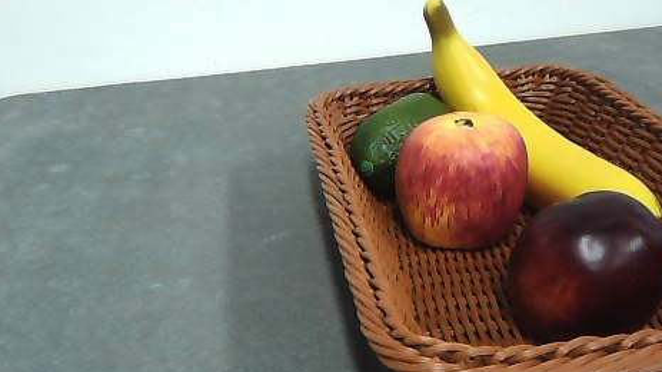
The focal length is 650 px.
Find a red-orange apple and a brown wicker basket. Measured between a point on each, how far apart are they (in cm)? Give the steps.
Red-orange apple: pixel (463, 165), depth ~ 32.2 cm
Brown wicker basket: pixel (438, 324), depth ~ 30.9 cm
Offset across the image ~ 7.9 cm
Depth offset = 32.2 - 30.9 = 1.3 cm
Distance = sqrt(offset across the image**2 + depth offset**2) = sqrt(7.9**2 + 1.3**2) = 8.0 cm
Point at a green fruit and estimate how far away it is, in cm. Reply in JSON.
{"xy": [381, 133], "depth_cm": 38.9}
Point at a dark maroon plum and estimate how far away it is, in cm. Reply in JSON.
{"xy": [591, 255], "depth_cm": 25.7}
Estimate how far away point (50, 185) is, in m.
0.499
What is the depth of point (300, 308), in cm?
34.5
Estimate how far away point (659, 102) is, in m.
0.541
